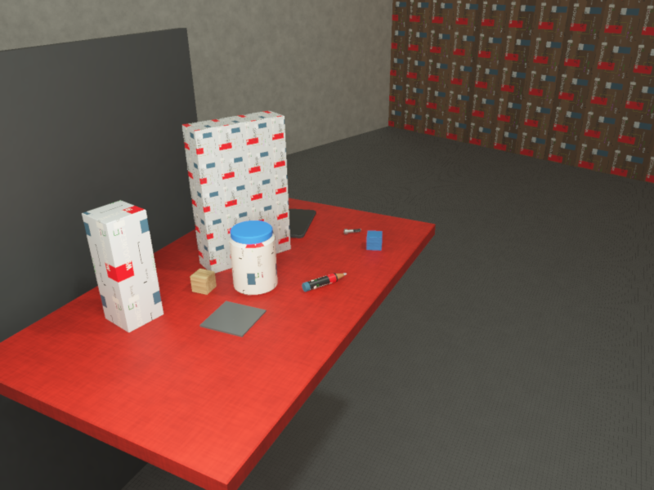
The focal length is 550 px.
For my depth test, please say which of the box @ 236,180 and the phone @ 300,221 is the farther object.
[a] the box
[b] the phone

[b]

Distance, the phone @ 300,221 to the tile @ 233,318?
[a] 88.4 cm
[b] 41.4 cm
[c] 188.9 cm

[b]

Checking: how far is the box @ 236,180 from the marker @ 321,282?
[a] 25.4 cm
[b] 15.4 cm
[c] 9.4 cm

[a]

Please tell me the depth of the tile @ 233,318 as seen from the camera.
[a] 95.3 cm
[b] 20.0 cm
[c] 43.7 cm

[a]

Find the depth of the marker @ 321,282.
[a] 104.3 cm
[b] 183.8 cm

[a]

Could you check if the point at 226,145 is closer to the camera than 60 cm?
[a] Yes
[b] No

[b]

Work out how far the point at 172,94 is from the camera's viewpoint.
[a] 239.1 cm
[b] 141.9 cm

[b]

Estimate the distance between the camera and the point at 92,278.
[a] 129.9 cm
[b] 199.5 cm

[a]

